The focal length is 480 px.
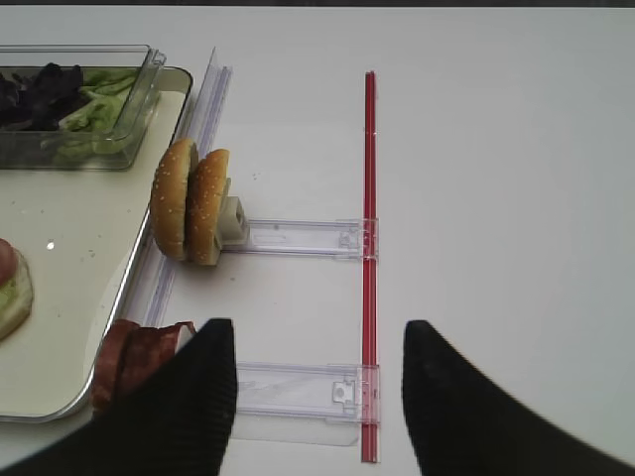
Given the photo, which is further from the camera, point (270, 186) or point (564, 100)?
point (564, 100)

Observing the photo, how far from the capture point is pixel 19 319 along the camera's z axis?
361 mm

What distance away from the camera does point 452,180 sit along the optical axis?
44.0 centimetres

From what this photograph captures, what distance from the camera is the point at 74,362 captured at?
1.143 ft

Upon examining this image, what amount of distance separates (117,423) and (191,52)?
56.1 cm

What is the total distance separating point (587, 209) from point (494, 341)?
0.156 metres

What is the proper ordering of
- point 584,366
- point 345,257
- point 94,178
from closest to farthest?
point 584,366
point 345,257
point 94,178

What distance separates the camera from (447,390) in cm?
8.5

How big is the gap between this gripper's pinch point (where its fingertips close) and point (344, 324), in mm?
246

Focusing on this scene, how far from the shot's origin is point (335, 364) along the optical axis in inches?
13.49

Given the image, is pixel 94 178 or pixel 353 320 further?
pixel 94 178

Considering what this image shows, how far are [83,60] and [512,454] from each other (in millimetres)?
565

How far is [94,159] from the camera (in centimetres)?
45.0

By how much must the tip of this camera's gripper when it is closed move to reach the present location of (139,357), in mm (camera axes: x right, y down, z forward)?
(-109, 48, 175)

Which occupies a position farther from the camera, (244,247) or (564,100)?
(564,100)

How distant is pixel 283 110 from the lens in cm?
50.5

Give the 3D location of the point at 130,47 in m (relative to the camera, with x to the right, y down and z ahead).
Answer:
(-0.197, -0.183, 0.507)

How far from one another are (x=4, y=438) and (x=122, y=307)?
0.108 m

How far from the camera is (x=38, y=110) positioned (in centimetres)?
47.0

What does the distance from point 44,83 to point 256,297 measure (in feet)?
1.063

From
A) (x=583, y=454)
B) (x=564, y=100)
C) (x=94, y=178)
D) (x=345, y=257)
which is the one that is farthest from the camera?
(x=564, y=100)

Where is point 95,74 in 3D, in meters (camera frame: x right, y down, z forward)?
(-0.233, -0.154, 0.506)

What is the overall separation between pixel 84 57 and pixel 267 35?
20.5 cm

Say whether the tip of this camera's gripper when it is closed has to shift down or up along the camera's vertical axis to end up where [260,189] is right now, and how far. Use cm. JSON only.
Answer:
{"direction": "up", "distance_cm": 6.3}

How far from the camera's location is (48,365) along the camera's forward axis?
348 mm

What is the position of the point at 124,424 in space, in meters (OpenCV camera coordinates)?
(-0.030, 0.031, 0.074)

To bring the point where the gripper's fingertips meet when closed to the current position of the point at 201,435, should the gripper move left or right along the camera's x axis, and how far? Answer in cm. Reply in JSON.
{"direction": "left", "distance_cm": 2.2}
